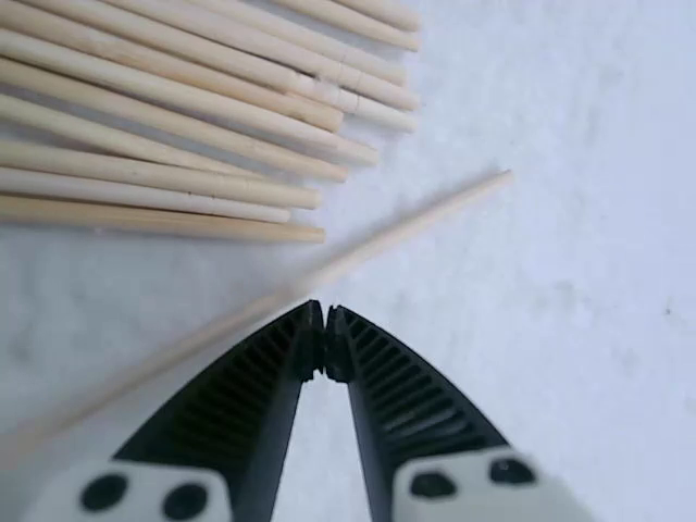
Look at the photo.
Operator: Does the lone chopstick at pixel [423, 218] sit beyond the 290 millimetres mark from the camera? Write 1 for yes and 0 for no.
Robot: 0
Operator: what is distance of the surface at [562, 506] to the camera
In mm, please. Number only.
Robot: 73
Operator: Estimate how far from the lens the surface at [556, 114] is. In mm, please. Number only.
Robot: 210
Operator: Which has the larger distance to the camera, the surface at [681, 485] or the surface at [487, 363]?
Robot: surface at [681, 485]
Operator: Distance to the surface at [364, 289] exceeds distance to the surface at [41, 209] by how much in mm? Number only.
Robot: 40
Operator: What's the z-distance of the surface at [541, 315] from the camera in mm? Number only.
Robot: 209
Operator: Straight-line distance, the surface at [364, 289] to the lone chopstick at pixel [423, 218] in mm? Number only.
Robot: 37
